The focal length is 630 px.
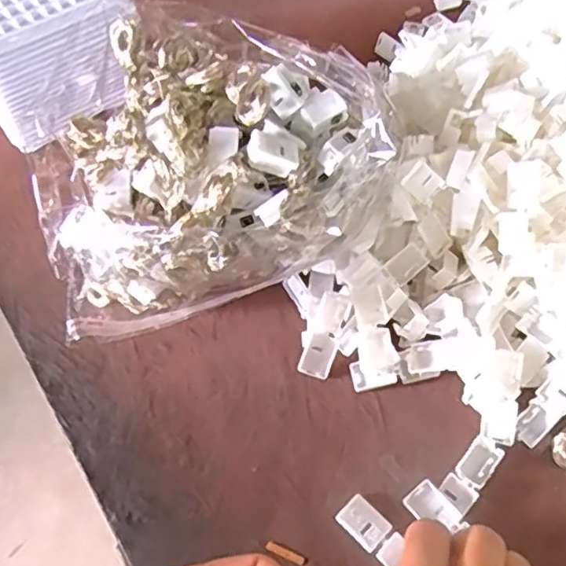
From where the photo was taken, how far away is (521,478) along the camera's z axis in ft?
1.198

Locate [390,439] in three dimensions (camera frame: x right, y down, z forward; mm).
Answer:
(66, 96, 384)

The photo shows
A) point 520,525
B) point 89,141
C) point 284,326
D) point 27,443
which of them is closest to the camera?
point 520,525

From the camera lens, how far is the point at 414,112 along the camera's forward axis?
460 millimetres

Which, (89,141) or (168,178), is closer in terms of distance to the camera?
(168,178)

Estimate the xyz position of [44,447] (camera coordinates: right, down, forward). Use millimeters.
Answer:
(-441, 305, 1187)

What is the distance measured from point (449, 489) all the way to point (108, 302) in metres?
0.256

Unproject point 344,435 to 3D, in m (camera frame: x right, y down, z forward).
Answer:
(0.038, 0.093, 0.385)

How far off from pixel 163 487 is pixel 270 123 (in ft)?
0.734

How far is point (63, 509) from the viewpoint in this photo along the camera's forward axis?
1.102 meters

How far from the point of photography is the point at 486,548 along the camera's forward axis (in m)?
0.284

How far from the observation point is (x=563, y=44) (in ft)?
1.388

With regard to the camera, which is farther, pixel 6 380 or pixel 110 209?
pixel 6 380

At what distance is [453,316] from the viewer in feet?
1.257

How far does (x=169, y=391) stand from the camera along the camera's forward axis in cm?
41.3

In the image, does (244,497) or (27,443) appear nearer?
(244,497)

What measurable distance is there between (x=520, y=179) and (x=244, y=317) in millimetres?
202

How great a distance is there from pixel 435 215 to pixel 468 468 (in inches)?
6.26

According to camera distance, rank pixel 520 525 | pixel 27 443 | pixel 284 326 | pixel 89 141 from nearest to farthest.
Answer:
pixel 520 525, pixel 89 141, pixel 284 326, pixel 27 443

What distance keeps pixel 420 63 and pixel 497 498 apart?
1.081 feet

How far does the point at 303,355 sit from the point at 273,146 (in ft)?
0.454

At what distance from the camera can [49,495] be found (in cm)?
112.1

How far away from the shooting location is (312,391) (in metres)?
0.403
